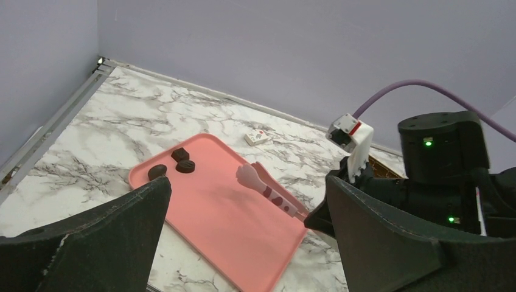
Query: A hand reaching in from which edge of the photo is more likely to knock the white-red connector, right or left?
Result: Right.
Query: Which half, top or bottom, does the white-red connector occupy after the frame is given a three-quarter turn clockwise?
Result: Top.
